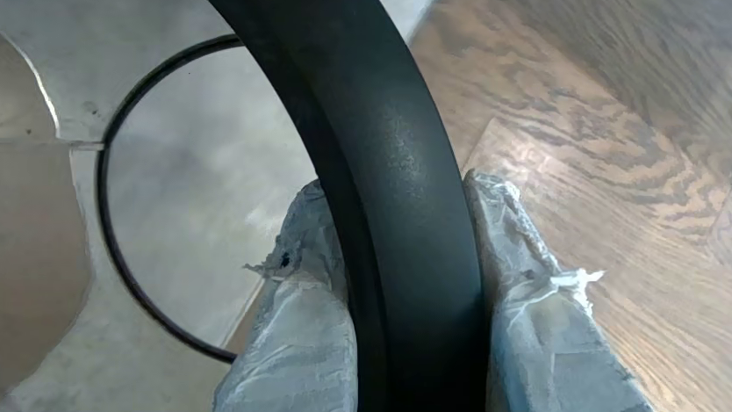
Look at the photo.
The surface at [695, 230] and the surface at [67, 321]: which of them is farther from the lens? surface at [695, 230]
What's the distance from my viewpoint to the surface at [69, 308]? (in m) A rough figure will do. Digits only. 0.59
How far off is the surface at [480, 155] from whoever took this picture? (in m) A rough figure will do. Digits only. 0.66
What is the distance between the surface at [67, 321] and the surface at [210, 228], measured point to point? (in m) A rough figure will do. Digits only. 0.18
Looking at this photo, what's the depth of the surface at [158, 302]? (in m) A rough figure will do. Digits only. 0.61
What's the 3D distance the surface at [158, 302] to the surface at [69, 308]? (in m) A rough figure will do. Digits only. 0.09
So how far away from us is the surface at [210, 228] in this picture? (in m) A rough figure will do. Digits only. 0.62
